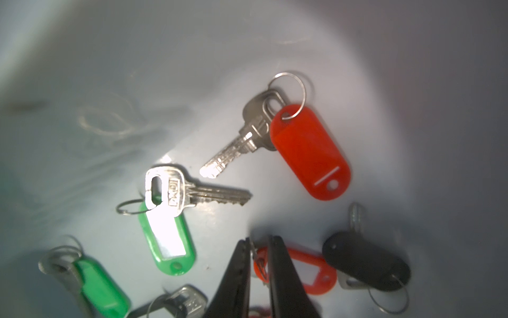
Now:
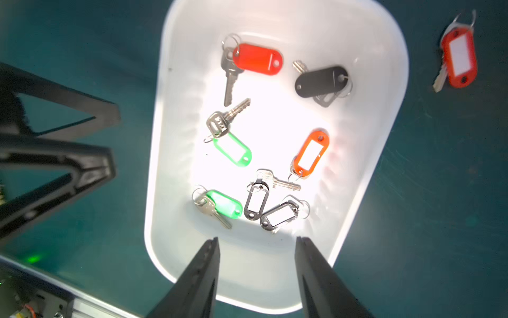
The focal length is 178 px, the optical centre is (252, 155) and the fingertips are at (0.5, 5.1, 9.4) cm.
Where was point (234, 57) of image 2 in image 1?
[277, 120]
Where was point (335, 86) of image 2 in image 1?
[380, 281]
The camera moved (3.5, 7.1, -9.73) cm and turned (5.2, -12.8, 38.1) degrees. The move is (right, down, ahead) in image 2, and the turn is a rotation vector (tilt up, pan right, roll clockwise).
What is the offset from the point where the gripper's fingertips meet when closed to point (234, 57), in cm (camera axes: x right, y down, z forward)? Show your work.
Same point in image 1: (277, 120)
Lens distortion: small
Corrected for the turn = (277, 120) rotated by (-5.2, 12.8, -38.1) degrees = (293, 113)
Parallax in x = 293 - 234 = 59 px
Pixels from centre = 293 - 252 = 41 px
Depth = (focal length * move right - pixels from centre * move ahead) / parallax = (178 * 3.5 - 41 * (-9.73)) / 59 = (623 - (-398.93)) / 59 = 1021.93 / 59 = 17.3 cm
Right of the camera ≈ -1.7 cm
Down from the camera ≈ -8.8 cm
From the fingertips = (right, down, depth) - fingertips = (-1.7, -8.8, 17.3) - (0.5, 5.1, 9.4) = (-2.2, -13.9, 7.9) cm
Between the fingers? no
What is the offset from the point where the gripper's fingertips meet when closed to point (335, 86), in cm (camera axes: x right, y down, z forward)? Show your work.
Same point in image 1: (380, 281)
Lens distortion: small
Corrected for the turn = (380, 281) rotated by (-5.2, 12.8, -38.1) degrees = (544, 184)
Parallax in x = 544 - 335 = 209 px
Pixels from centre = 544 - 252 = 292 px
Depth = (focal length * move right - pixels from centre * move ahead) / parallax = (178 * 3.5 - 292 * (-9.73)) / 209 = (623 - (-2841.16)) / 209 = 3464.16 / 209 = 16.6 cm
Right of the camera ≈ 7.8 cm
Down from the camera ≈ -6.0 cm
From the fingertips = (right, down, depth) - fingertips = (7.8, -6.0, 16.6) - (0.5, 5.1, 9.4) = (7.3, -11.1, 7.2) cm
Between the fingers? no
